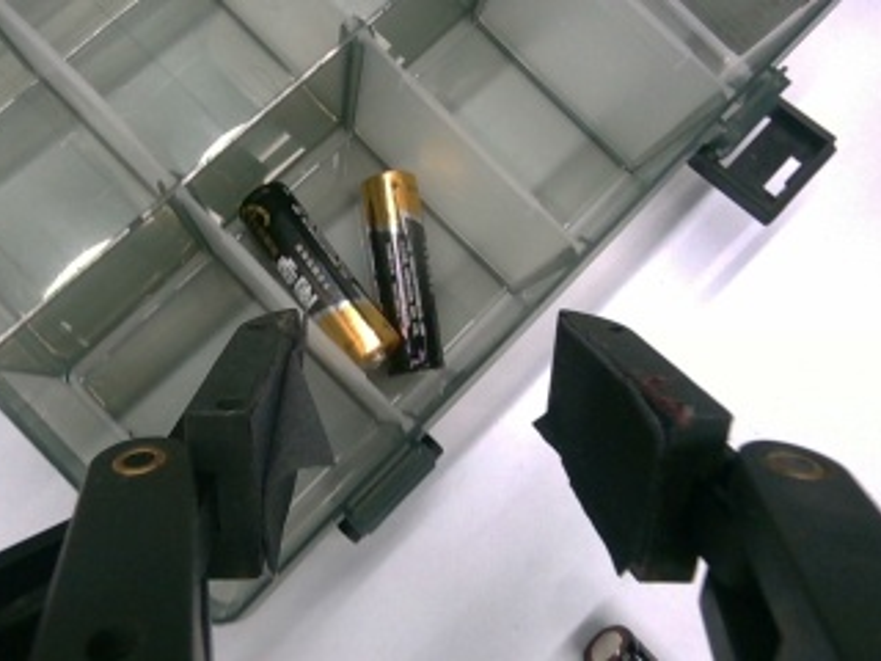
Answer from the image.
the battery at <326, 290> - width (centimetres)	1.4
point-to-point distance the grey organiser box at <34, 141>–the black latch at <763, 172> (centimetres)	17.9
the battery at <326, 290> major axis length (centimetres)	4.9
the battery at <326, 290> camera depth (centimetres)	13.3
